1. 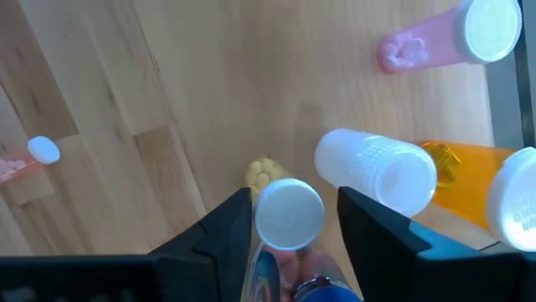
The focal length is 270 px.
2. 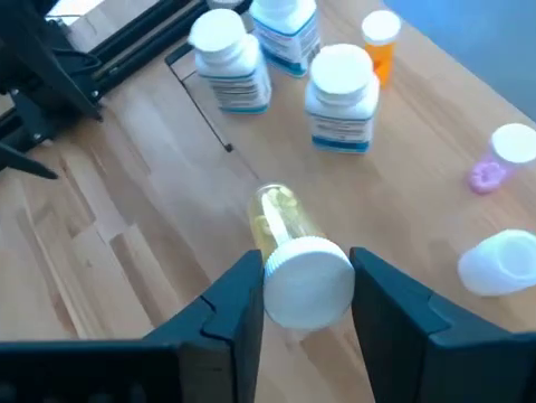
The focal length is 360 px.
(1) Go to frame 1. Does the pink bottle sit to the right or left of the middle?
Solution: left
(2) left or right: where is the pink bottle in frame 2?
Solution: right
